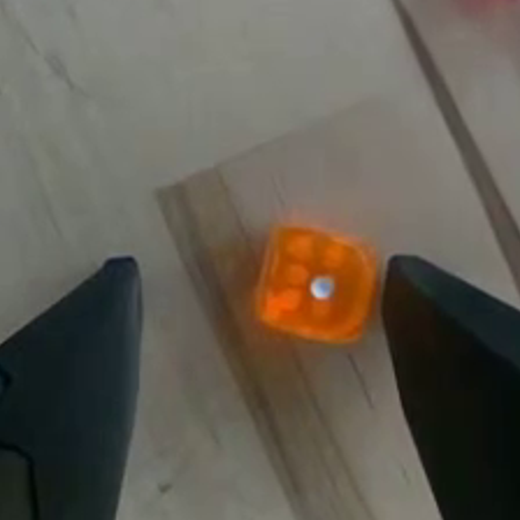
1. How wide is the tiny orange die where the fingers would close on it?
~1.6 cm.
